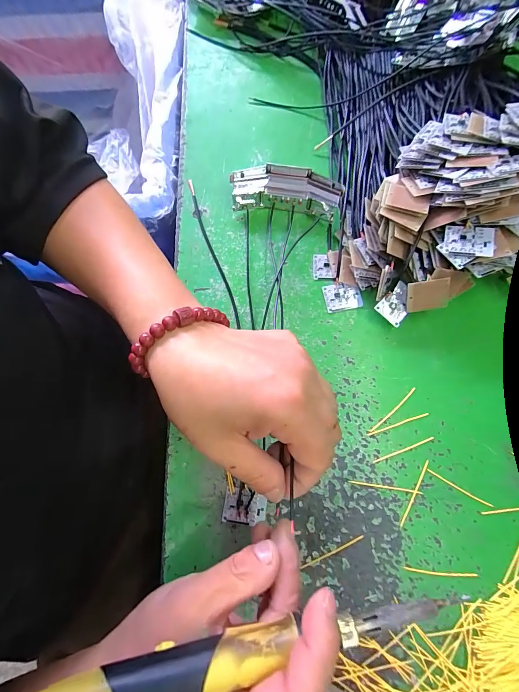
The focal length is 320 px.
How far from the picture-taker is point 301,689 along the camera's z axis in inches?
4.76

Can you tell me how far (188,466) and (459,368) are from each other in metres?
0.241

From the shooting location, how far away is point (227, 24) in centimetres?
36.0

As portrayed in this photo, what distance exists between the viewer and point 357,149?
30.7cm

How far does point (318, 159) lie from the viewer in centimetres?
32.1

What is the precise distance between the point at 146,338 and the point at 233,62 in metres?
0.361

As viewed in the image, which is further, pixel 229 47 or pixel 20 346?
pixel 229 47

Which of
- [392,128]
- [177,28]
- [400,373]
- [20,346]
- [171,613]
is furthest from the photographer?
[177,28]

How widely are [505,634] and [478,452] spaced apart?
0.396ft

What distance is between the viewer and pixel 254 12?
35.1 centimetres

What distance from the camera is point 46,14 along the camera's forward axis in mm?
660

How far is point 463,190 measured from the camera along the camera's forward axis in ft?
0.745

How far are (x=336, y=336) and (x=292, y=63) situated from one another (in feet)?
1.028

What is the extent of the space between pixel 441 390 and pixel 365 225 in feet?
0.506

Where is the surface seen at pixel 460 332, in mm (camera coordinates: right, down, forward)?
(177, -12, 281)

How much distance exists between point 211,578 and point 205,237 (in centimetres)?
26.2

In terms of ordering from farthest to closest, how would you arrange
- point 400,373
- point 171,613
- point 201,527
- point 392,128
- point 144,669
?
point 392,128
point 400,373
point 201,527
point 171,613
point 144,669

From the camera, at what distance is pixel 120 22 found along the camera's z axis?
0.493 metres

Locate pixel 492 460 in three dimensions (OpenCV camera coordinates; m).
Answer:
(0.185, 0.091, 0.253)

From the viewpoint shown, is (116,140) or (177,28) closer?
(177,28)

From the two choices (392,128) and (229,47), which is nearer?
(392,128)

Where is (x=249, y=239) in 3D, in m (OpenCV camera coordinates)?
(-0.009, -0.101, 0.301)

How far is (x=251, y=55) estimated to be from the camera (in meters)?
0.354
